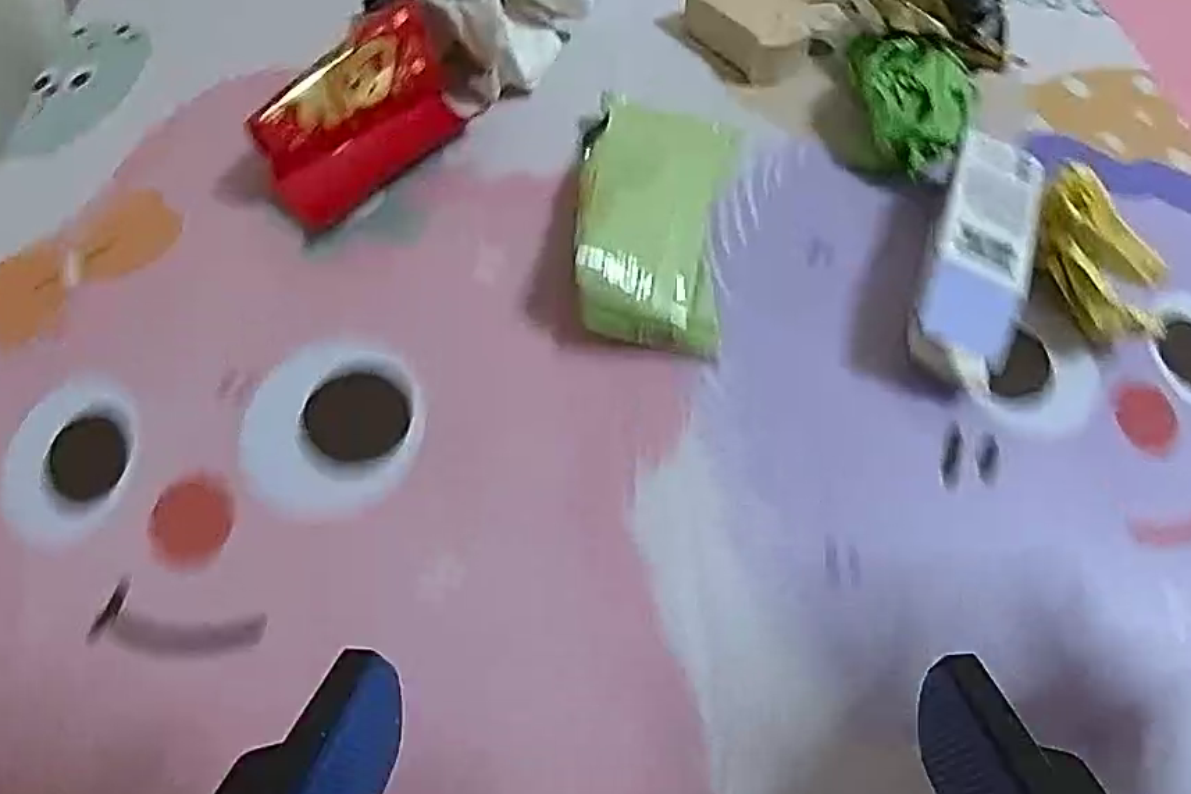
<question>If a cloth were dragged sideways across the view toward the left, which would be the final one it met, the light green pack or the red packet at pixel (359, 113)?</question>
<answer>the red packet</answer>
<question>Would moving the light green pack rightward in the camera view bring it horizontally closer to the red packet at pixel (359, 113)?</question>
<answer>no</answer>
